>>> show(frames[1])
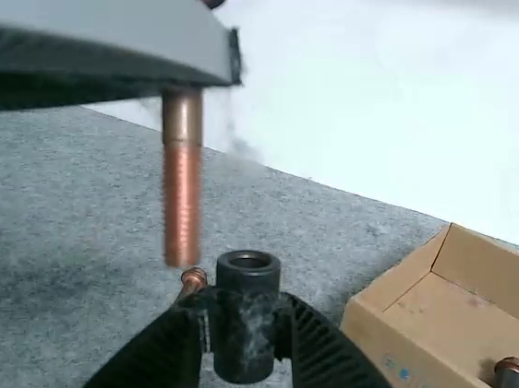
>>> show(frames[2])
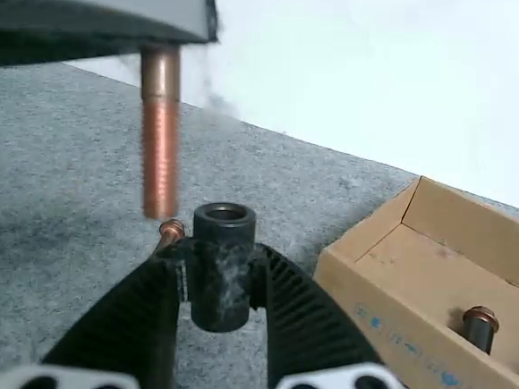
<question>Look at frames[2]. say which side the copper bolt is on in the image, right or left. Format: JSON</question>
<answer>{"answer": "left"}</answer>
